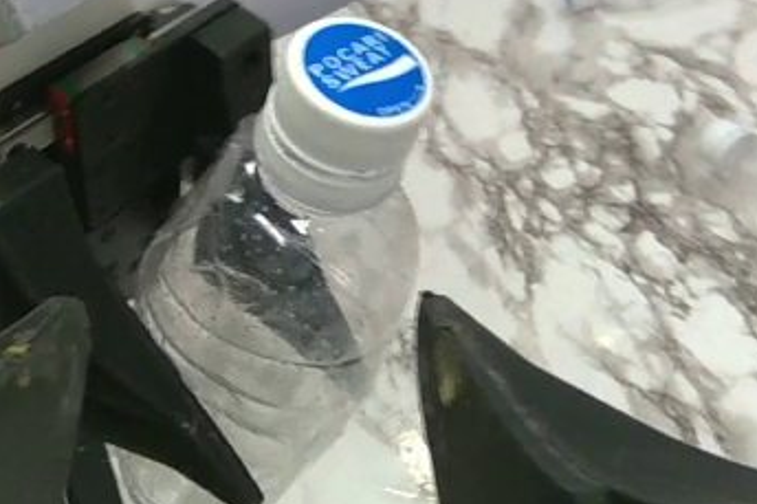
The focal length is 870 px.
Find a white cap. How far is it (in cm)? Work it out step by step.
Position in the image: (348, 104)
Edge pixels: (304, 205), (376, 25)
Apparent size = sqrt((376 - 304)**2 + (205 - 25)**2) = 194 px
Actual size ~ 3.9 cm
Depth = focal length * actual size / apparent size = 870 * 3.9 / 194 = 17.5 cm
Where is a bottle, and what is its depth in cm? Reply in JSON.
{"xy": [273, 291], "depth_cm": 19.6}
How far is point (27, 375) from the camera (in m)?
0.11
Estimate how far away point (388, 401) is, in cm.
52.7
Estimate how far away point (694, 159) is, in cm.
58.6
